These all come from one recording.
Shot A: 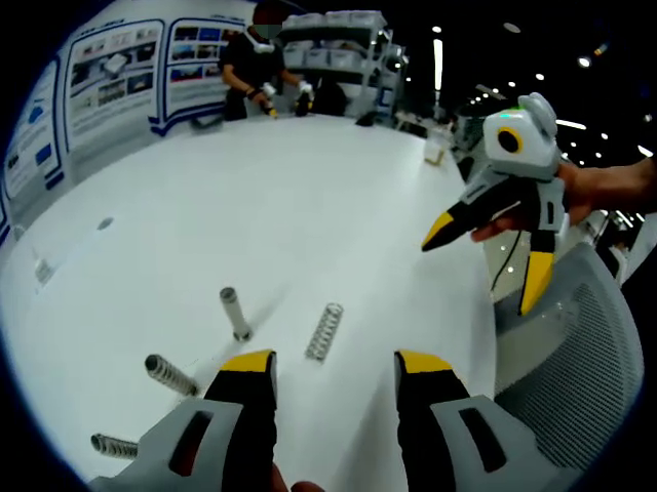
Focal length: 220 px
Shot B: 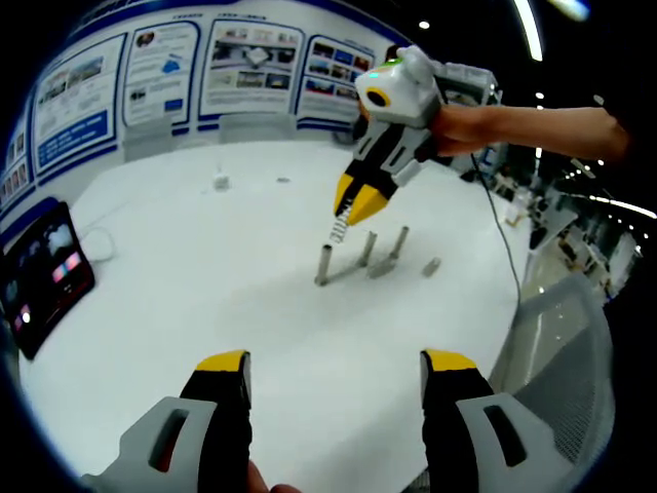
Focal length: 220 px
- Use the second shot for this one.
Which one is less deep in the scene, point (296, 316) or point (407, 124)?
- That's point (407, 124).
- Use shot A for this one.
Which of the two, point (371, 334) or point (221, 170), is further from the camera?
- Point (221, 170), I'd say.
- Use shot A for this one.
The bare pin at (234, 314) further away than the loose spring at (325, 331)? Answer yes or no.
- no
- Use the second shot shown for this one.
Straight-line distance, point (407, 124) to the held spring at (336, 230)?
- That's roughly 5.5 inches.
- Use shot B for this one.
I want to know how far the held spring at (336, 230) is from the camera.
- Somewhere near 9.4 inches.
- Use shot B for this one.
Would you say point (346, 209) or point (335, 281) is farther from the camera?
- The more distant is point (335, 281).
